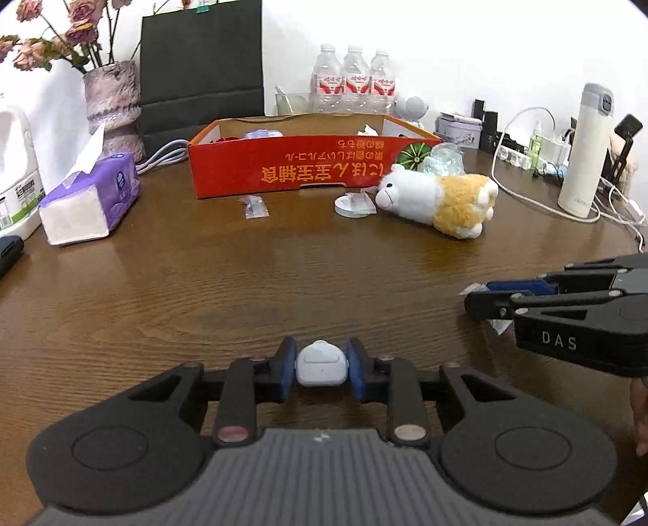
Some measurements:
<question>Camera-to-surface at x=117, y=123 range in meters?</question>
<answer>Approx. 0.454 meters.</answer>
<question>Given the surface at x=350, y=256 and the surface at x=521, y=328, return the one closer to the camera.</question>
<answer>The surface at x=521, y=328.</answer>
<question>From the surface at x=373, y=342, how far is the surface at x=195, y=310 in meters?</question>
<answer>Approx. 0.123 meters.</answer>
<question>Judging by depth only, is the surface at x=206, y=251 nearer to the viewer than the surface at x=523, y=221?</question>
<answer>Yes.</answer>
